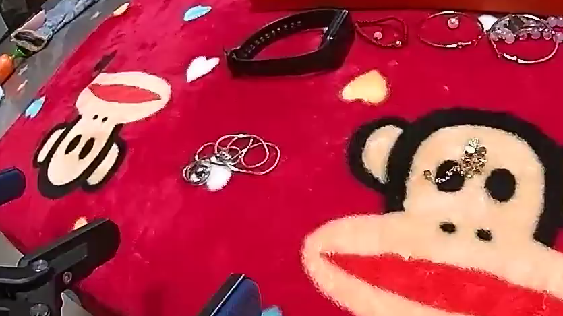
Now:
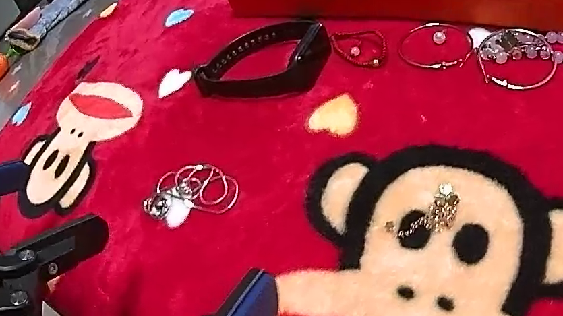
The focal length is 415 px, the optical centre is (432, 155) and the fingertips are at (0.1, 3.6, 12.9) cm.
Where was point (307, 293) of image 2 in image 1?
[356, 235]
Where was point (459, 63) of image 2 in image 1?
[473, 43]
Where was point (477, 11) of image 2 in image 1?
[485, 0]
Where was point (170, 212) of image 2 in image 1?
[211, 177]
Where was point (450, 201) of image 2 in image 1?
[479, 152]
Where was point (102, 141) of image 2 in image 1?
[129, 123]
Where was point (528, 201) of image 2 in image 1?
[546, 150]
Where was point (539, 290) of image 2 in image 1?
out of view
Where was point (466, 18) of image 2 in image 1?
[476, 6]
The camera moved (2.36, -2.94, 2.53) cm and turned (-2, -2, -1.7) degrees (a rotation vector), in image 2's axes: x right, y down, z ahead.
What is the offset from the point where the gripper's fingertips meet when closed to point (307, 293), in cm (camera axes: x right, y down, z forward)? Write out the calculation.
Match in image 1: (356, 235)
Lens distortion: too large to triangulate
Estimated depth ≈ 16.5 cm
Right of the camera ≈ -5.3 cm
Down from the camera ≈ 5.9 cm
From the fingertips = (right, down, depth) − fingertips = (-5.3, 5.9, 16.5) − (0.1, 3.6, 12.9) = (-5.4, 2.3, 3.6) cm
Between the fingers? no
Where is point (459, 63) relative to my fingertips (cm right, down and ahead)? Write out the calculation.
Match in image 1: (473, 43)
Lens distortion: small
With the camera's turn undone = (473, 43) rotated by (2, 2, 1.7) degrees = (492, 28)
Shift in y = 28 − 63 = -35 px
Pixels from centre = 28 − 155 = -127 px
Depth = (focal length × move down − pixels from centre × move ahead) / shift = (415 × (-2.94) − (-127) × 2.53) / (-35) = (-1220.1 − (-321.31)) / (-35) = -898.79 / (-35) = 25.7 cm
Right of the camera = (x − centre x) × depth / focal length = (459 − 432) × 25.7 / 415 = 1.7 cm
Down from the camera = (y − centre y) × depth / focal length = (63 − 155) × 25.7 / 415 = -5.7 cm
From the fingertips = (right, down, depth) − fingertips = (1.7, -5.7, 25.7) − (0.1, 3.6, 12.9) = (1.6, -9.3, 12.8) cm
Between the fingers? no
